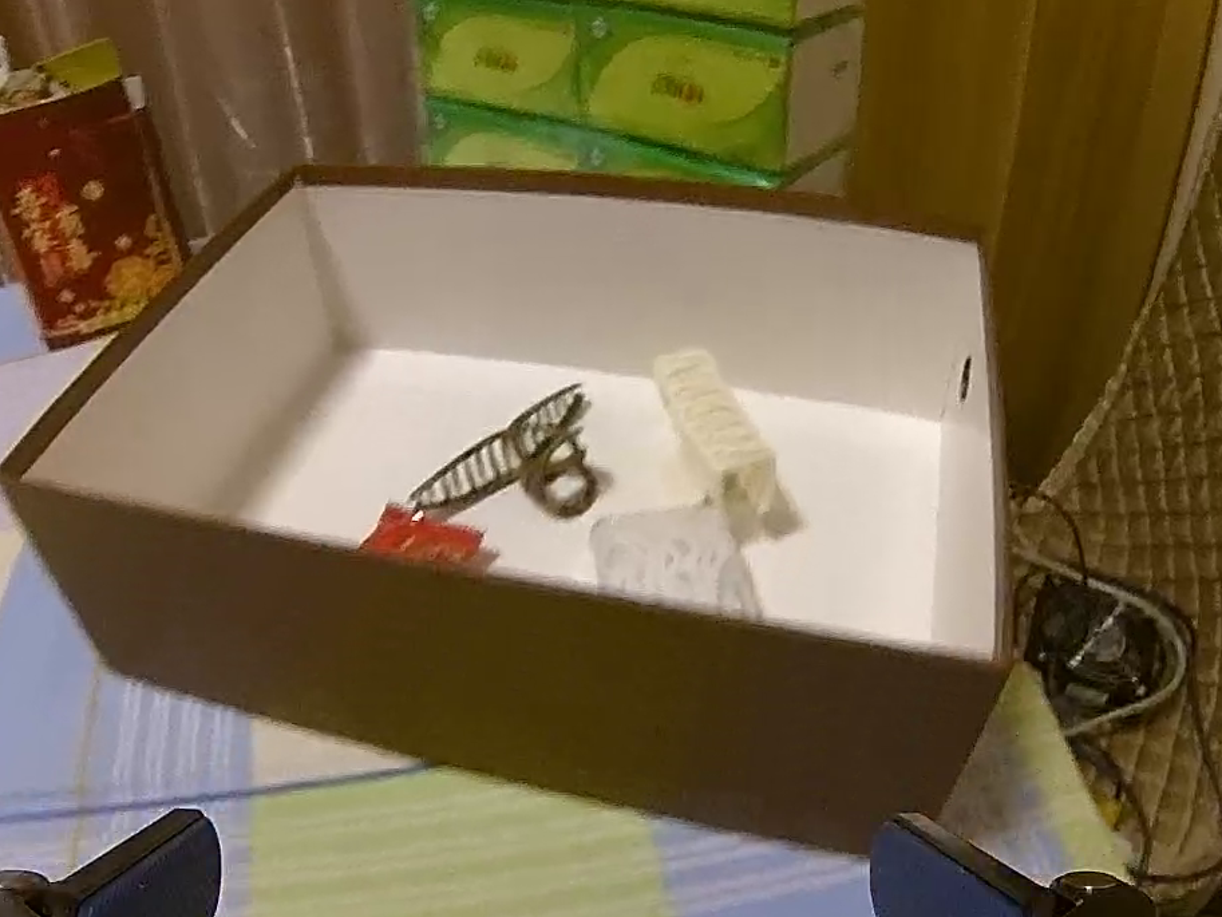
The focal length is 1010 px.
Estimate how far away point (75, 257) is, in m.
0.545
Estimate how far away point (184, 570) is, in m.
0.327
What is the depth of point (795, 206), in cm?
41.0
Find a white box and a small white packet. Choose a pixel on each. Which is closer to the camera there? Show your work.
White box: at (374, 321), depth ≈ 53.7 cm
Small white packet: at (679, 552), depth ≈ 39.5 cm
Compare the depths: 39.5 < 53.7
Answer: small white packet
